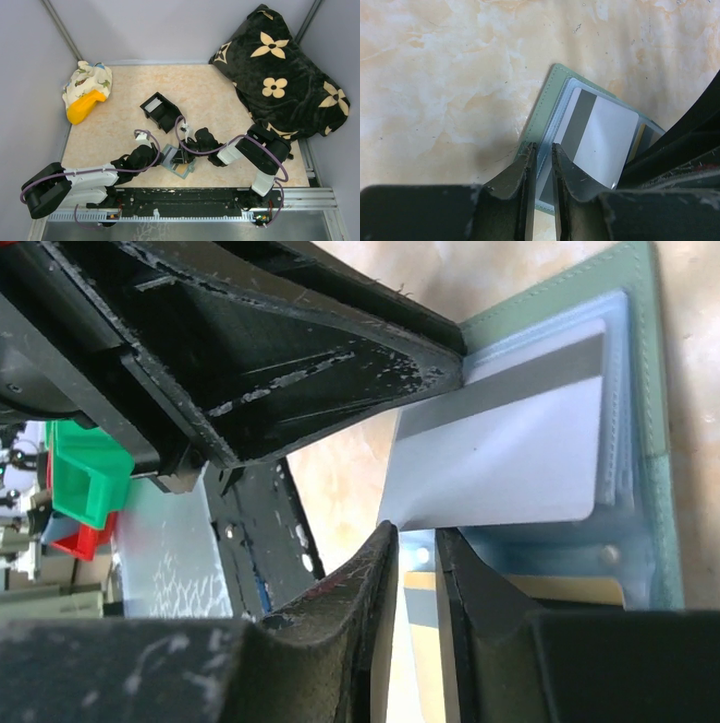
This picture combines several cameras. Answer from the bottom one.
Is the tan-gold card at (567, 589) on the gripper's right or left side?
Right.
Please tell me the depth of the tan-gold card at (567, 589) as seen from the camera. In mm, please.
~119 millimeters.
